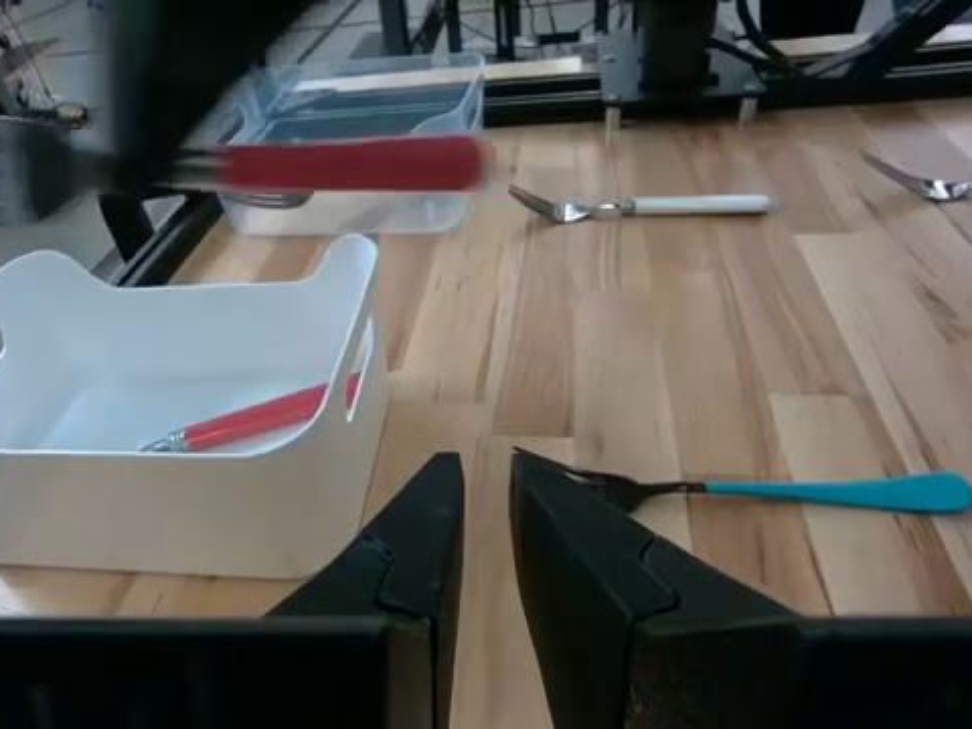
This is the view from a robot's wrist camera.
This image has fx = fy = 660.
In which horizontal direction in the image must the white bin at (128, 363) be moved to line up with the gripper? right
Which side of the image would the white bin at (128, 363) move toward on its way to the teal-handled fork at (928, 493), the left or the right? right
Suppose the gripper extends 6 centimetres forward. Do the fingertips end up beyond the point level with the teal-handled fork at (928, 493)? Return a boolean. false
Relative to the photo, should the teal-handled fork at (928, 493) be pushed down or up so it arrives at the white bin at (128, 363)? up
